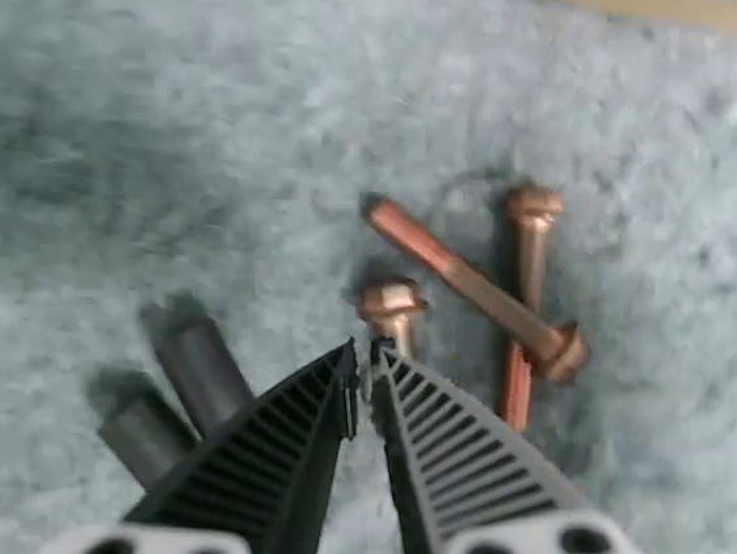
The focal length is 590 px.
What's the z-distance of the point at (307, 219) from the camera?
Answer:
Depth: 17.3 centimetres.
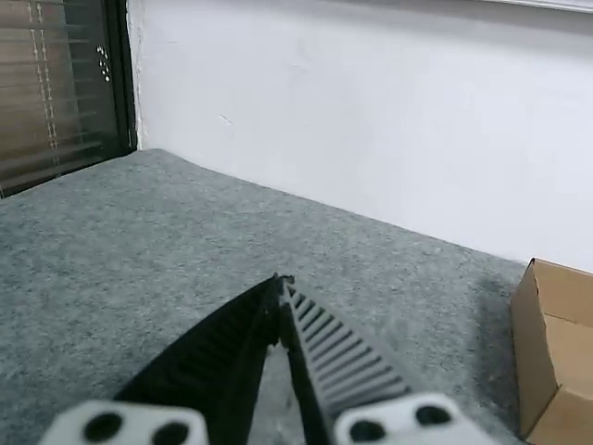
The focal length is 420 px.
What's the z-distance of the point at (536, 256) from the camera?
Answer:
Depth: 44.3 centimetres.
